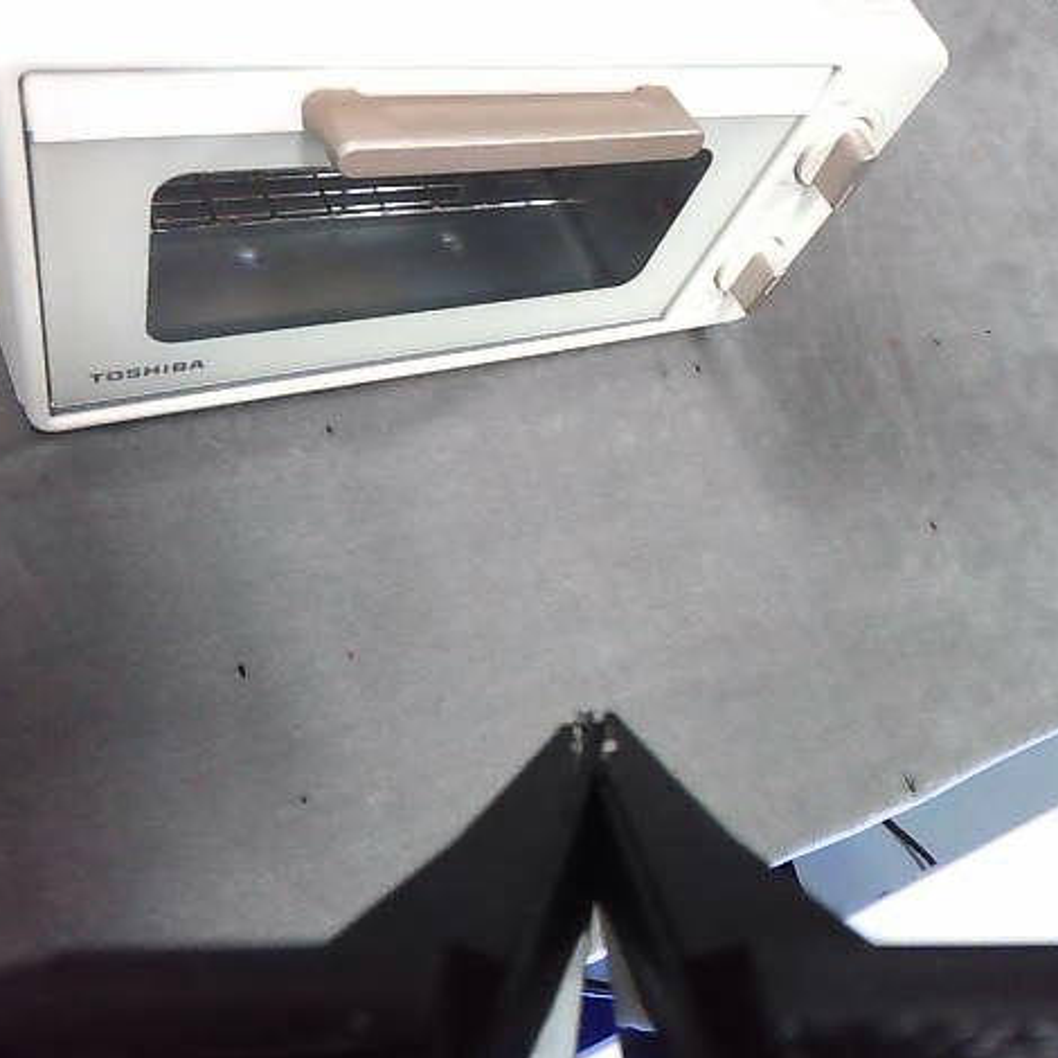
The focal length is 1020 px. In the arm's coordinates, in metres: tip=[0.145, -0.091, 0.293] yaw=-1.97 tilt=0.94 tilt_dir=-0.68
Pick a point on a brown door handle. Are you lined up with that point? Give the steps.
Brown door handle: pixel (464, 133)
Where the gripper would land if lowered vertically: (300, 1027)
Gap right in the picture ≈ -0.007 m (as if seen from straight overhead; perspective puts the point's pixel right of the landing spot)
Gap up in the picture ≈ 0.225 m
Picture right, in the arm's axes = (cos(yaw), sin(yaw)) = (cos(-1.97), sin(-1.97)) = (-0.389, -0.921)
Picture up, in the arm's axes = (-sin(yaw), cos(yaw)) = (0.921, -0.389)
Move = gap right × picture right + gap up × picture up = -0.007 × (-0.389, -0.921) + 0.225 × (0.921, -0.389) = (0.210, -0.081) m
Goal = tip + move = (0.145, -0.091) + (0.210, -0.081) = (0.355, -0.172) m
Length of the move = √(0.210² + (-0.081)²) = 0.225 m
Lined up (within 0.02 m)? 0.225 ≥ 0.02, so no
